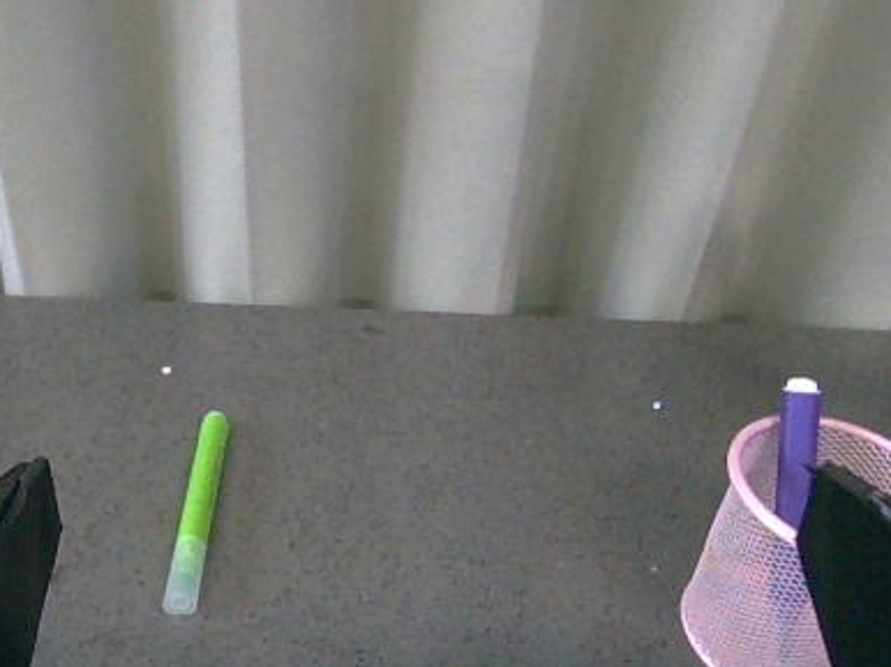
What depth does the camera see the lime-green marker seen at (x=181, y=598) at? 16.7 in
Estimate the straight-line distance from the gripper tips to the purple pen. 14.0 in
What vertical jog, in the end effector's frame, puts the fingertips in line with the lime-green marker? Down 10.2 in
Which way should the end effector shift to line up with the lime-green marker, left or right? Left
